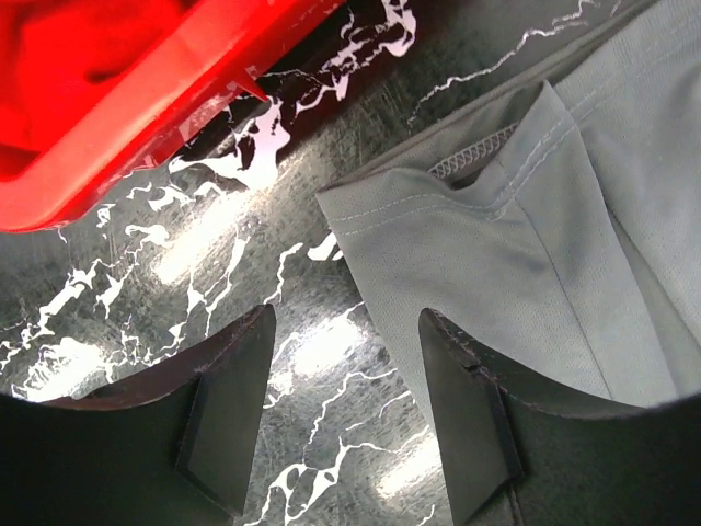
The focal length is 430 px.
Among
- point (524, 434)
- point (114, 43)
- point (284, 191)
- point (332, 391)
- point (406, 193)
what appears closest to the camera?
point (524, 434)

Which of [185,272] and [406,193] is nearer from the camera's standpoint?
[406,193]

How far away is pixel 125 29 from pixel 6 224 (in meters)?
0.059

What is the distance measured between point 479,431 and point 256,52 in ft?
0.350

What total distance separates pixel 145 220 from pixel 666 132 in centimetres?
22.9

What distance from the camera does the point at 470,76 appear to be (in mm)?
174

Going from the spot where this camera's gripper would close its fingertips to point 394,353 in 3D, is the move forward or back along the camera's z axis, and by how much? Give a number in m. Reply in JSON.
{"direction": "forward", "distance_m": 0.051}

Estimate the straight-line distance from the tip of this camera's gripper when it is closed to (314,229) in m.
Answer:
0.059

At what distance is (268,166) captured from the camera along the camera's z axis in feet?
0.617

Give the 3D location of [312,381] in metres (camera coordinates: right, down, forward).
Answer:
(-0.019, 0.056, 0.210)

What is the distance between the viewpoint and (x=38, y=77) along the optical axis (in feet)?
0.351

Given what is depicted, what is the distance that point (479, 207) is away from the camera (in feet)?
0.540

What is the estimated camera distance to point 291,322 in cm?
20.4

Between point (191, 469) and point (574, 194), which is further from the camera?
point (574, 194)

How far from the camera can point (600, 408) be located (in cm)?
6.8

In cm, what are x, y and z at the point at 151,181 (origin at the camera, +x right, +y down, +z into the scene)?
(-9.1, -3.9, 19.4)

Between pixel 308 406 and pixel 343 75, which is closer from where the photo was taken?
pixel 343 75

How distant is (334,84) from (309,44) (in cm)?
1.9

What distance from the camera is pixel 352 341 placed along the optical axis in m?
0.204

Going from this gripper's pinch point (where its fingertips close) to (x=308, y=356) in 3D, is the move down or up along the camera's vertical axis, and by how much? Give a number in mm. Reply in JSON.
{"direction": "down", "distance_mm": 24}

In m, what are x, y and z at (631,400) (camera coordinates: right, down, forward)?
(0.132, 0.063, 0.200)

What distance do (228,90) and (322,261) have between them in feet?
0.284

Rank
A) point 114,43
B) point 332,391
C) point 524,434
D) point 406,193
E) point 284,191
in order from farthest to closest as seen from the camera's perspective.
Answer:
point 332,391 > point 284,191 > point 406,193 > point 114,43 > point 524,434

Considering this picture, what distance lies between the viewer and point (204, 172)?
0.191 metres

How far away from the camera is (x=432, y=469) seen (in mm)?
216

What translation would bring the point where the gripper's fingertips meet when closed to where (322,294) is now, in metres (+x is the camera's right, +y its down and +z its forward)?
(-0.012, -0.007, 0.050)

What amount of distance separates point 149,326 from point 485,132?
17.9 centimetres
